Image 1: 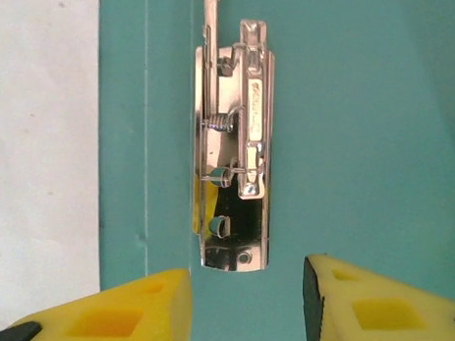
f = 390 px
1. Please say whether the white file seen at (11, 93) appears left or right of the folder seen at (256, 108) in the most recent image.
Left.
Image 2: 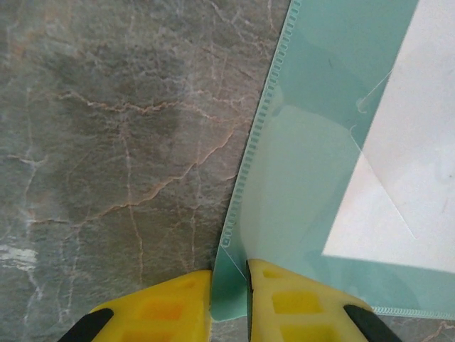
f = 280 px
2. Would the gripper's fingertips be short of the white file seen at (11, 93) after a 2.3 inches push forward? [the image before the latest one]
Yes.
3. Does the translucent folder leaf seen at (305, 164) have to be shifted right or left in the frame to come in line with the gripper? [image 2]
Left.
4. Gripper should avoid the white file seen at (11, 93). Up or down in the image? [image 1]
Down.
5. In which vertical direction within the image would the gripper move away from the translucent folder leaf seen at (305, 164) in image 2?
Down.
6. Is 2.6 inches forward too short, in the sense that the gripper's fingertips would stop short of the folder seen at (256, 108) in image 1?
Yes.
